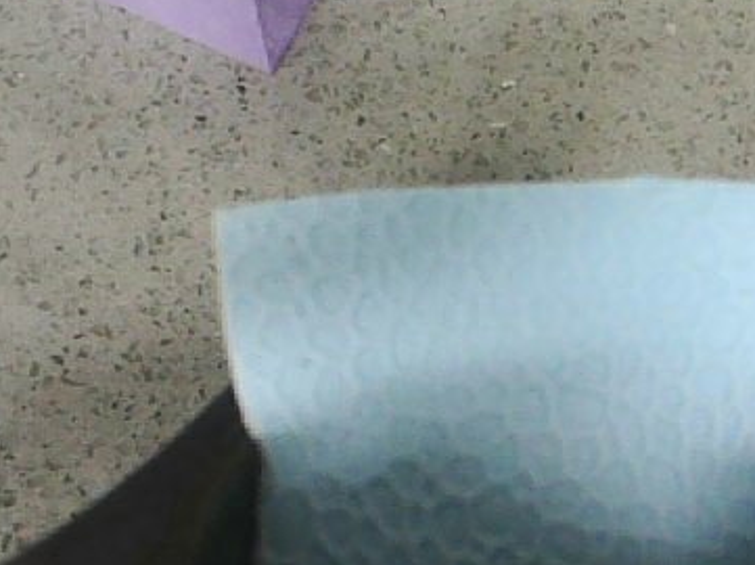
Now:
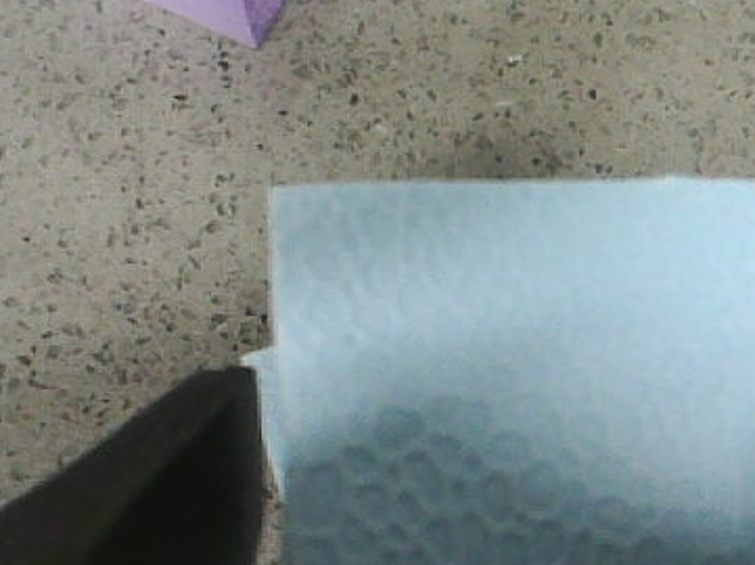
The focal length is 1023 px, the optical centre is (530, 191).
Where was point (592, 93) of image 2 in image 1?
[580, 115]
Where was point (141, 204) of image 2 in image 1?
[164, 215]
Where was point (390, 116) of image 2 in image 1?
[393, 135]
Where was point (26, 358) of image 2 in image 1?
[59, 358]
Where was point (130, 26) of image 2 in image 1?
[155, 53]
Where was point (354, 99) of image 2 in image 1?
[361, 120]
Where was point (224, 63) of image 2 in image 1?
[241, 87]
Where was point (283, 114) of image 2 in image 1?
[295, 133]
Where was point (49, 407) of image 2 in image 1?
[80, 402]
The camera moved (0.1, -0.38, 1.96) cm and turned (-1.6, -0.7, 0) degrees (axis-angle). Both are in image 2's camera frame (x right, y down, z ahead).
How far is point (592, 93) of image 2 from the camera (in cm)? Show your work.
Same point in image 1: (580, 115)
Lens distortion: small
Without the rotation = (580, 115) rotated by (1.6, 0.7, 0) degrees = (593, 86)
Shift in y = 86 - 93 = -7 px, too small to triangulate
Estimated depth ≈ 24.0 cm
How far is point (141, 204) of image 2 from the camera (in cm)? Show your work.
Same point in image 1: (164, 215)
Lens distortion: small
Without the rotation = (164, 215) rotated by (1.6, 0.7, 0) degrees = (178, 186)
Shift in x = 178 - 141 = 37 px
Pixels from centre = 178 - 530 = -352 px
Depth = (focal length × move right - pixels from centre × move ahead) / shift = (1023 × 0.1 - (-352) × 1.96) / 37 = (102.3 - (-689.92)) / 37 = 792.22 / 37 = 21.4 cm
